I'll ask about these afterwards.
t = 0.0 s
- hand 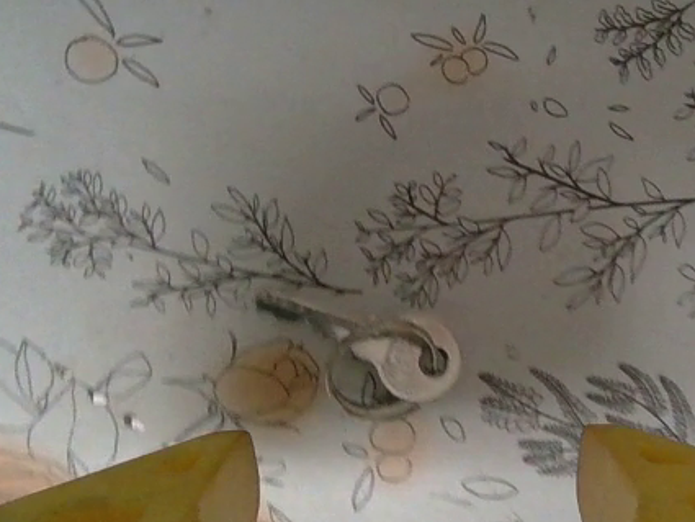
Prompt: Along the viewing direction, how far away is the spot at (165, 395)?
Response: Looks like 0.123 meters.

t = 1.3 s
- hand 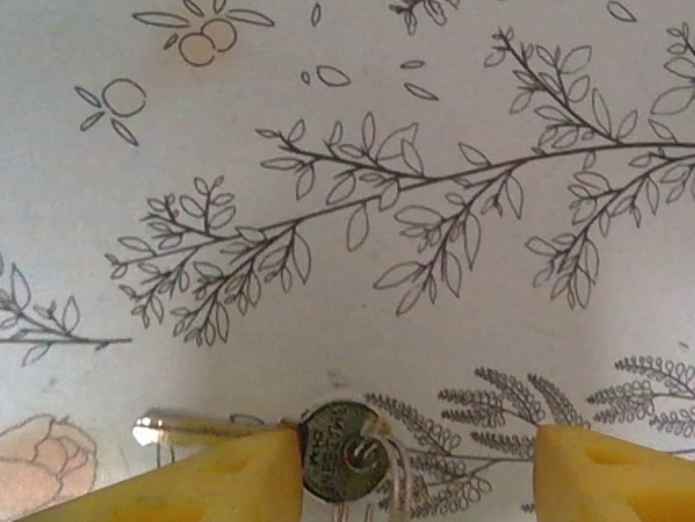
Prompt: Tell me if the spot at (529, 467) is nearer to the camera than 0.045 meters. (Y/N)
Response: N

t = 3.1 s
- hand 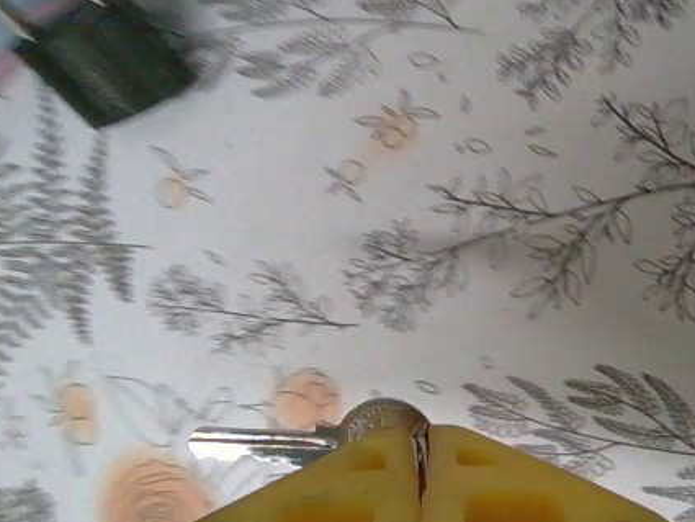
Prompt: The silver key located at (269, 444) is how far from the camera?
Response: The depth is 0.165 meters.

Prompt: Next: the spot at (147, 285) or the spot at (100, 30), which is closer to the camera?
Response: Going with the spot at (100, 30).

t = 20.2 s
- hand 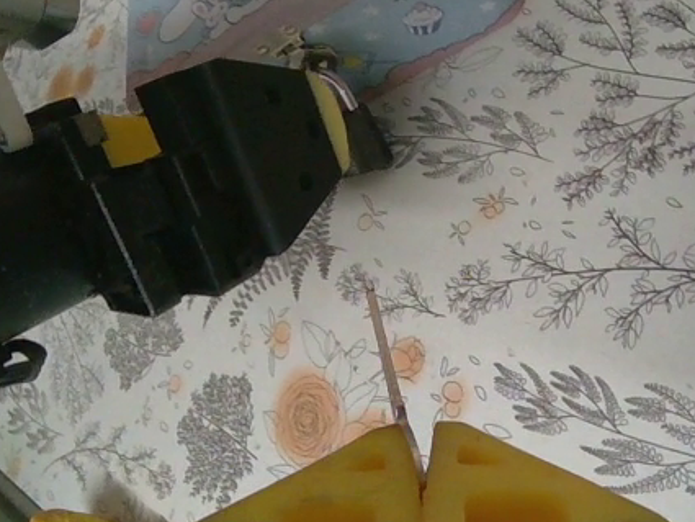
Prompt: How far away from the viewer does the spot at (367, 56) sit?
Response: Approximately 0.272 meters.

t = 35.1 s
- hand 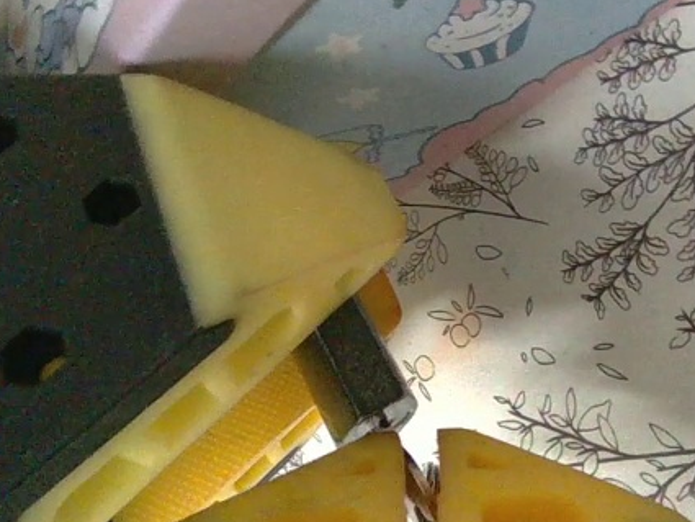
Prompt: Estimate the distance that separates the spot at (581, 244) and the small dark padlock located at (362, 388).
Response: Around 0.052 meters.

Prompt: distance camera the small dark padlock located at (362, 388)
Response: I'd estimate 0.088 meters.

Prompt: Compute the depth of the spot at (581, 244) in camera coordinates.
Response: Its depth is about 0.113 meters.

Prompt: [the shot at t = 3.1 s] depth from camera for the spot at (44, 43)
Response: Close to 0.154 meters.

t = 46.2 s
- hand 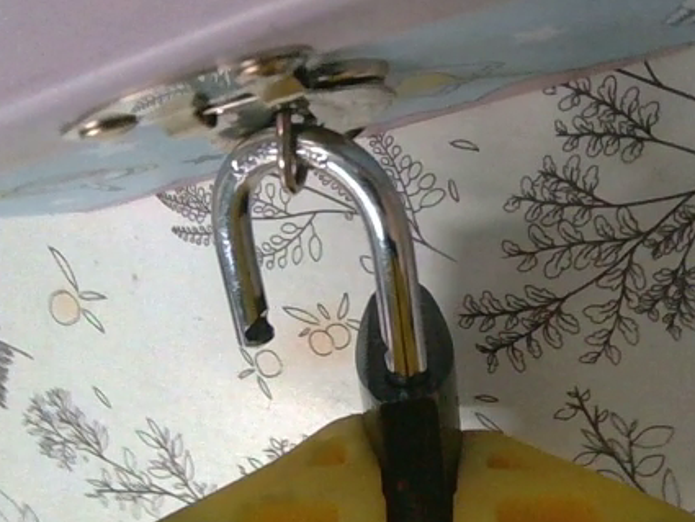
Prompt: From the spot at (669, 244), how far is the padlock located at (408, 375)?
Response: Estimated: 0.050 meters.

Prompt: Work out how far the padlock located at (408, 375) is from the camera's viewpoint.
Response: Maybe 0.079 meters.

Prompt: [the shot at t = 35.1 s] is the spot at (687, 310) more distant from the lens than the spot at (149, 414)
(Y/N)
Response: Y

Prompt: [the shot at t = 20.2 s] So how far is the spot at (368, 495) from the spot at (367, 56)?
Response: Close to 0.230 meters.

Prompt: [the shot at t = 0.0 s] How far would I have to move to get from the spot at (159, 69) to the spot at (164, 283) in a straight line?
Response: ~0.038 meters

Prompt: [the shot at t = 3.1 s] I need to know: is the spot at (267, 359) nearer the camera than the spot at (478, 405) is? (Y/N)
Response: N

